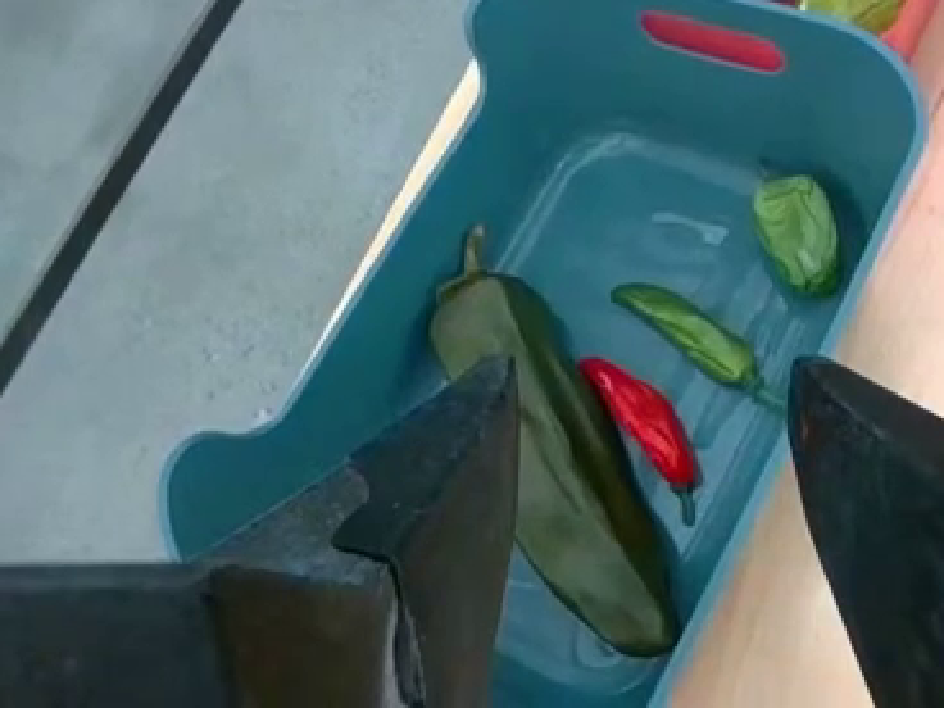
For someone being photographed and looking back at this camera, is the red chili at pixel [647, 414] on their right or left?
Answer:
Left.
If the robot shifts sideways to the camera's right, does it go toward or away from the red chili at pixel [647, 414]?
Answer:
Toward.
